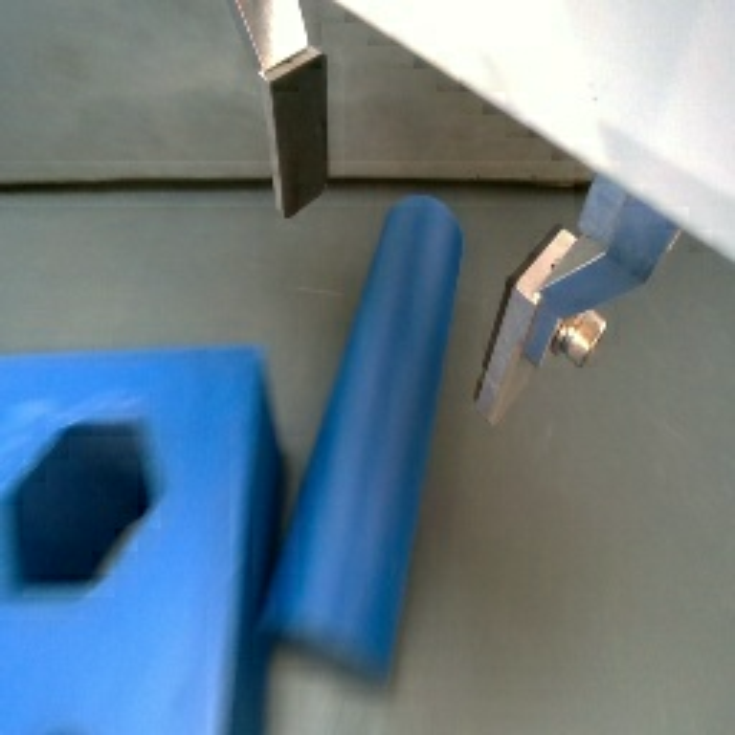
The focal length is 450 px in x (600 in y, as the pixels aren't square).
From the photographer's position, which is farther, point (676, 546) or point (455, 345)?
point (455, 345)

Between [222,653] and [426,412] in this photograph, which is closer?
[222,653]

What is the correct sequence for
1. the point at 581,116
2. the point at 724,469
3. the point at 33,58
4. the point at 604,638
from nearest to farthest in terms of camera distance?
the point at 581,116, the point at 604,638, the point at 724,469, the point at 33,58

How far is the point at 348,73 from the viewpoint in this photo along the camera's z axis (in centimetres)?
26.4

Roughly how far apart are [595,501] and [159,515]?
15.7 centimetres

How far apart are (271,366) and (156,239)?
0.11 meters

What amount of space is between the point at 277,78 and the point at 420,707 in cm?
16.1

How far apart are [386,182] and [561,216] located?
0.11 metres

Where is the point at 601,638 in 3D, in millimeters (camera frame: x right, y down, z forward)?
(82, 68, 151)

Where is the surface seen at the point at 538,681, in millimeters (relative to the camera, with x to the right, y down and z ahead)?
(58, 76, 145)

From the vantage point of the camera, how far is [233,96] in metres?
0.27

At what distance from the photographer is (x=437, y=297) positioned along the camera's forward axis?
0.18 meters

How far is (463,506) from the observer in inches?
6.90

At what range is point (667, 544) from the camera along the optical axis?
16.6 centimetres

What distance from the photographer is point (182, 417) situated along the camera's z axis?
0.14 metres

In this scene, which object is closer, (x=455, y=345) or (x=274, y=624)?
(x=274, y=624)

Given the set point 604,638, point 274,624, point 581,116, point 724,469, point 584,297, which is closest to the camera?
point 581,116

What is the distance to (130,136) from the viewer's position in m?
0.27

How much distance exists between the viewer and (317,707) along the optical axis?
0.467ft

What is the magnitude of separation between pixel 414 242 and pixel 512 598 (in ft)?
0.36

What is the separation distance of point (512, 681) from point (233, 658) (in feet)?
0.30

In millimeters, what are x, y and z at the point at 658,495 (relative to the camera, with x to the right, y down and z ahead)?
(119, 37, 176)

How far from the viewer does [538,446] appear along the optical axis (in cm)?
18.8
